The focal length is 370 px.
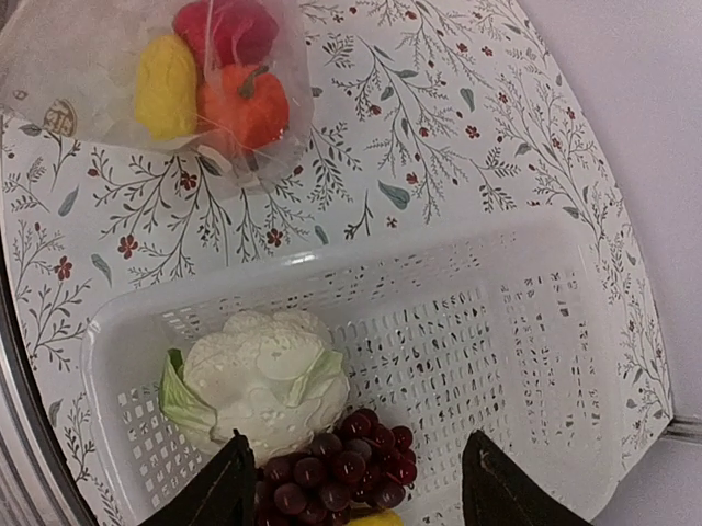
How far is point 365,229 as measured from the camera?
1.045 feet

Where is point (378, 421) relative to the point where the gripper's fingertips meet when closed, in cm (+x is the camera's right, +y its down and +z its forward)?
(1.8, 6.7, 16.5)

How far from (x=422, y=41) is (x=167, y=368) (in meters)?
0.415

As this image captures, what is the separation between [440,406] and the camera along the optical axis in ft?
0.993

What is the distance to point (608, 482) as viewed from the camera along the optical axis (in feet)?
0.741

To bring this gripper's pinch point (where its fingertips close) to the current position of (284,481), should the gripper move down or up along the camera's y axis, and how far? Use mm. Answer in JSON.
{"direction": "down", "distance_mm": 83}

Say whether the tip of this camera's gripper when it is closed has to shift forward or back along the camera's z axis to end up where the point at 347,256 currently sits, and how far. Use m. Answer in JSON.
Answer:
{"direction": "forward", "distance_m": 0.106}

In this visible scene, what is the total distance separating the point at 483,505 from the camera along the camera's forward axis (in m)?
0.075

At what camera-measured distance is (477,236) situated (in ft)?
0.749

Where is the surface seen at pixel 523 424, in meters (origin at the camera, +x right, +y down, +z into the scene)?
(0.166, 0.159, 0.312)

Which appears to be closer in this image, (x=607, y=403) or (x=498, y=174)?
(x=607, y=403)

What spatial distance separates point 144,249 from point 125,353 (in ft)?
0.389

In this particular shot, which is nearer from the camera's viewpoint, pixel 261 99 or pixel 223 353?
pixel 223 353

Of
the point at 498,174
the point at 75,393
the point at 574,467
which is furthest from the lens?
the point at 498,174

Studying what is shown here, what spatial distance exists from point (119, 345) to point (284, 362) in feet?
0.298

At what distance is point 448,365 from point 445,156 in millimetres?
200

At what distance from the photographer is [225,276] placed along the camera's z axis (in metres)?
0.181

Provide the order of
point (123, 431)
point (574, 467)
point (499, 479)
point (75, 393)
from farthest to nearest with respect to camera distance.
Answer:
point (574, 467) > point (75, 393) > point (123, 431) > point (499, 479)

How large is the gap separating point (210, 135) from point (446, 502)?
1.186 feet

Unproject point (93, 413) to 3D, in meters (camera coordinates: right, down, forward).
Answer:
(-0.134, 0.079, 0.149)

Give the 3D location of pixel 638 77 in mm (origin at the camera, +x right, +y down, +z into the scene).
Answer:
(376, -241, 349)

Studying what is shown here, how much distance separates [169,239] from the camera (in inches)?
10.79

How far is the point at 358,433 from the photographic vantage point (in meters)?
0.237

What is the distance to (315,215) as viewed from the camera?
30.9cm

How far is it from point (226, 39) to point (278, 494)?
0.326 metres

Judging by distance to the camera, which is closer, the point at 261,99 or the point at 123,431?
the point at 123,431

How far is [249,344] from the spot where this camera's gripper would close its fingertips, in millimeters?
109
